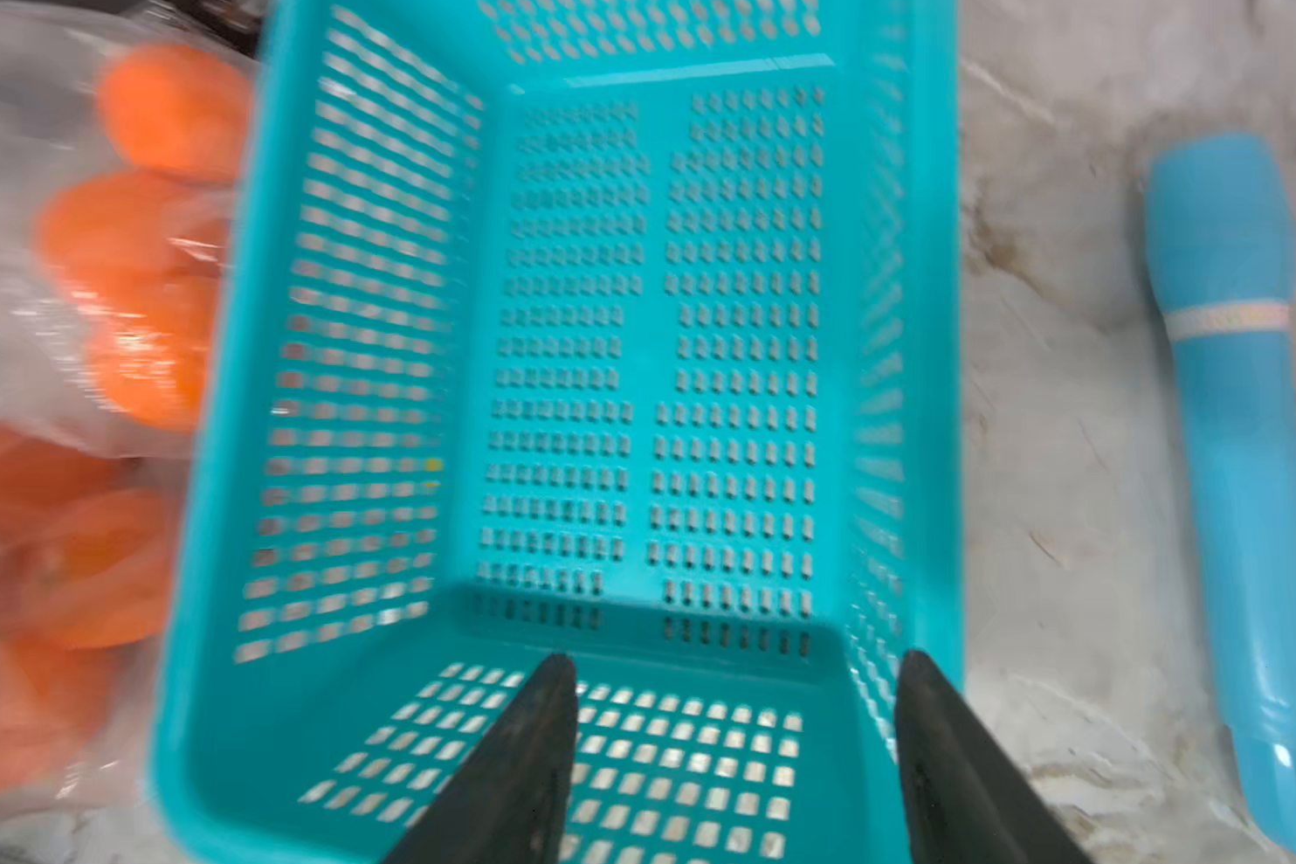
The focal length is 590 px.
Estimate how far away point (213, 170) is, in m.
0.33
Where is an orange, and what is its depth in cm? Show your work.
Position in the image: (175, 100)
Opposite edges: (159, 171), (186, 45)
Apparent span = √((186 − 159)² + (171 − 45)²) = 129 px
True span ≈ 6.8 cm
Depth = focal length × true span / apparent span = 590 × 6.8 / 129 = 31.1 cm
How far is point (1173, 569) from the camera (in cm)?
23.6
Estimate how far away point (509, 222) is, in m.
0.32
